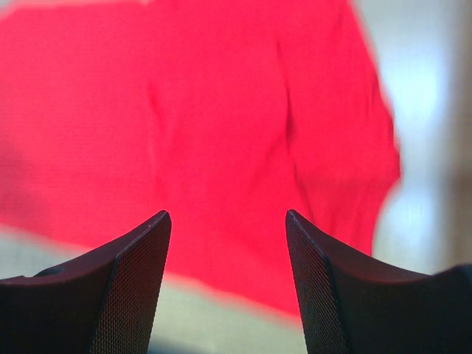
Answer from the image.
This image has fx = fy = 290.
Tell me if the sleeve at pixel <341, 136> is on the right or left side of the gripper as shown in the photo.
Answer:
right
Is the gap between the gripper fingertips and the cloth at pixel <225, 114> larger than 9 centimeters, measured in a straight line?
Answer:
Yes.
